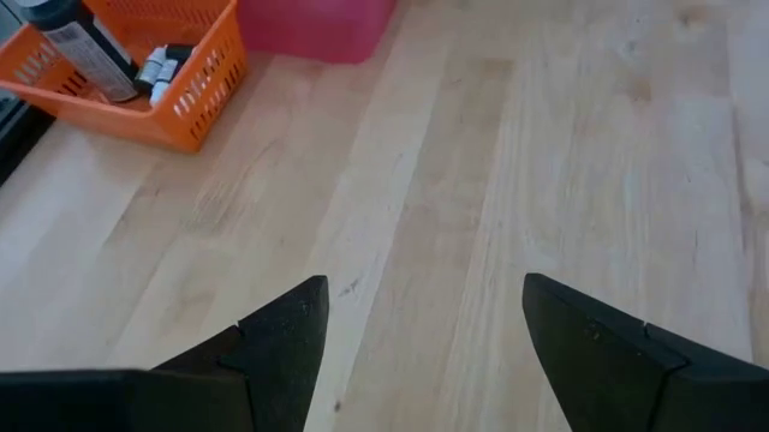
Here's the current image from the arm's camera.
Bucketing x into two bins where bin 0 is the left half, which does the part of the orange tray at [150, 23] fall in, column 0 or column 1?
column 0
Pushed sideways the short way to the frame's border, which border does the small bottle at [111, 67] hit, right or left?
left
